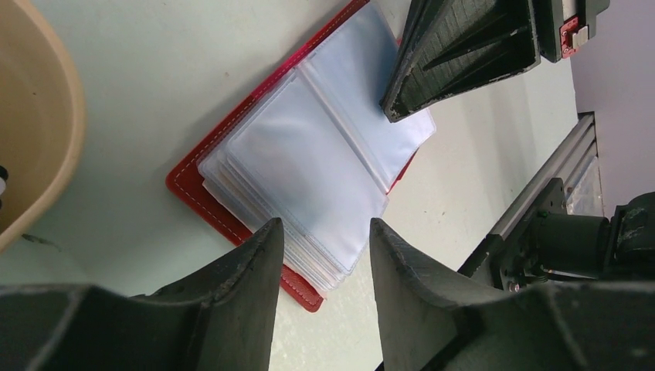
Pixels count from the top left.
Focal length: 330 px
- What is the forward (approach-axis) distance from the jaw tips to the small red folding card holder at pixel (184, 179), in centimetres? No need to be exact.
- Looks like 1 cm.
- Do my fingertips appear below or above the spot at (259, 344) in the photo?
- The fingertips appear above the spot at (259, 344) in the photo.
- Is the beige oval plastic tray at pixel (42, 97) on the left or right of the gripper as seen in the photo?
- Left, I think.
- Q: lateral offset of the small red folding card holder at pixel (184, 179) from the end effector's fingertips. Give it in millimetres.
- Maybe 60 mm to the left.
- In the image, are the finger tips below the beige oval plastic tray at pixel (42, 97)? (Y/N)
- Y.
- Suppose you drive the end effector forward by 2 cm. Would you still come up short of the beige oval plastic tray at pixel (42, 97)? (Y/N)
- N
